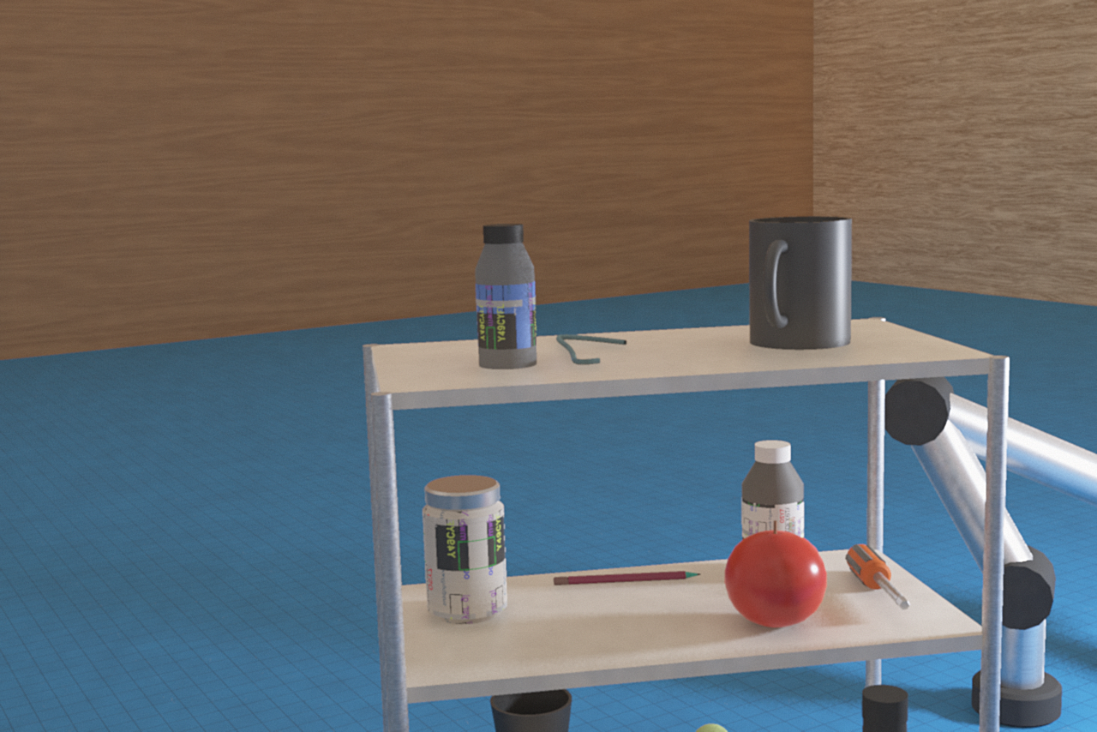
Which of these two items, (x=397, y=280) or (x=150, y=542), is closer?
(x=150, y=542)

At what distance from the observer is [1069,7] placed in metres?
4.420

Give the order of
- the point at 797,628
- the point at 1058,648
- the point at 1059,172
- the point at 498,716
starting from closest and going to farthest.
1. the point at 797,628
2. the point at 498,716
3. the point at 1058,648
4. the point at 1059,172

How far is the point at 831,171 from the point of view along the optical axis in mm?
5459

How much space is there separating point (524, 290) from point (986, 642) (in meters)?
0.437

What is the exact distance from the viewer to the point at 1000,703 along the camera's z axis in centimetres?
136.5

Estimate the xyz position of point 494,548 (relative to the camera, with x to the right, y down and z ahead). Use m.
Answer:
(-0.043, 0.144, 1.068)

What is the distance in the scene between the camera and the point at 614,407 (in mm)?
3035

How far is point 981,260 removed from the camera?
4.849 m

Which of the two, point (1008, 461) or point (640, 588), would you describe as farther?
point (1008, 461)

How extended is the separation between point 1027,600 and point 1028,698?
0.101m

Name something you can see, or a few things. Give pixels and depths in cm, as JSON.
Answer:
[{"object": "pen", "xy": [623, 578], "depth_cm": 115.8}, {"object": "mug", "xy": [800, 282], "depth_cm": 103.3}]

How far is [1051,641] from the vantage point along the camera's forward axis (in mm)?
1588

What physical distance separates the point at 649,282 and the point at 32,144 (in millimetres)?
2291

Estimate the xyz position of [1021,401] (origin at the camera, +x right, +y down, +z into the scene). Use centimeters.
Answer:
(104.1, 7.8, 296.4)

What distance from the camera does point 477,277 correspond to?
99.5 centimetres

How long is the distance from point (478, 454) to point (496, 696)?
135.5cm

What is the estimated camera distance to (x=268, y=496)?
7.723 feet
